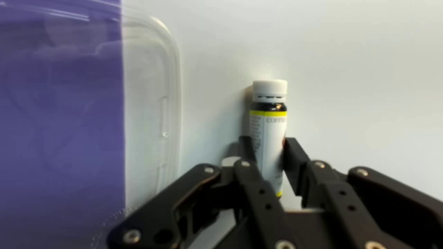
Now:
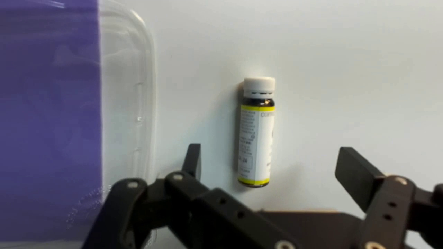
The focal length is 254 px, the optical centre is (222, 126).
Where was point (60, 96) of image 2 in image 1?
[81, 113]
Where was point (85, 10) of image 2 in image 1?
[107, 21]
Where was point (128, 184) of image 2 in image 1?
on the gripper
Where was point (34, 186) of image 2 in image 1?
[54, 207]
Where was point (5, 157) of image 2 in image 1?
[23, 178]
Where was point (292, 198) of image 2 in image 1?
hidden
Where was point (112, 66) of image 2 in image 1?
[136, 80]
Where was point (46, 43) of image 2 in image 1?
[66, 57]
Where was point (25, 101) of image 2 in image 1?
[44, 119]
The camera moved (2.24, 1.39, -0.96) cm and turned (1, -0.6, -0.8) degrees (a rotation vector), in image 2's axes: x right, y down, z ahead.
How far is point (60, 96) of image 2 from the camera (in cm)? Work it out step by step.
Match in image 1: (81, 113)
Lens distortion: small
With the camera's turn undone = (81, 113) rotated by (-1, 0.6, 0.8) degrees = (85, 116)
Parallax in x = 85 - 60 = 25 px
Pixels from centre = 85 - 222 = -137 px
Depth = (focal length × move right - pixels from centre × move ahead) / parallax = (254 × 2.24 - (-137) × (-0.96)) / 25 = (568.96 - 131.52) / 25 = 437.44 / 25 = 17.5 cm
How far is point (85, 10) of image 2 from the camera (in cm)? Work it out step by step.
Match in image 1: (107, 21)
Lens distortion: small
With the camera's turn undone = (107, 21) rotated by (-1, 0.6, 0.8) degrees = (112, 25)
Parallax in x = 112 - 85 = 27 px
Pixels from centre = 112 - 222 = -110 px
Depth = (focal length × move right - pixels from centre × move ahead) / parallax = (254 × 2.24 - (-110) × (-0.96)) / 27 = (568.96 - 105.6) / 27 = 463.36 / 27 = 17.2 cm
